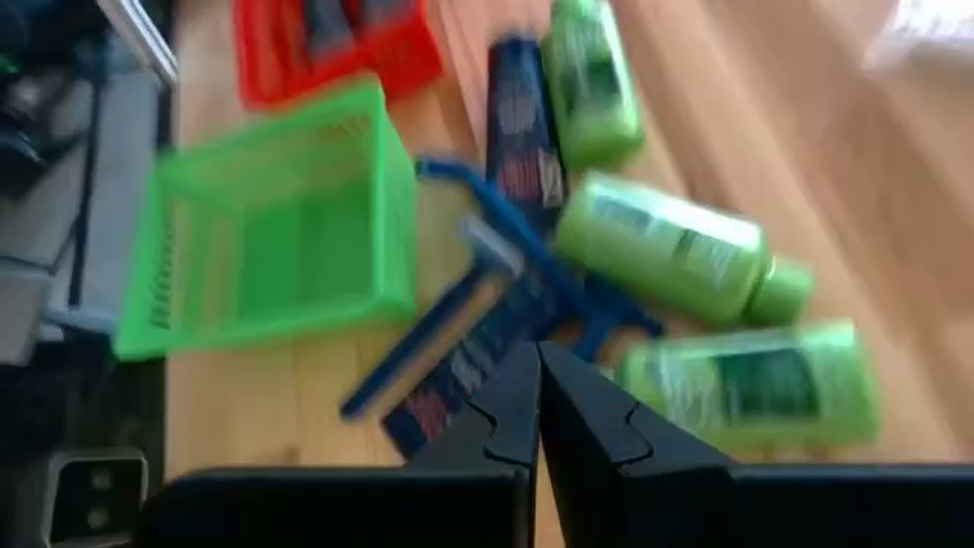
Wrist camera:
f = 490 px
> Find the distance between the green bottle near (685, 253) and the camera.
about 7.5 inches
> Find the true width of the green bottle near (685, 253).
about 1.6 inches
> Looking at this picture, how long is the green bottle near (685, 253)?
about 3.8 inches
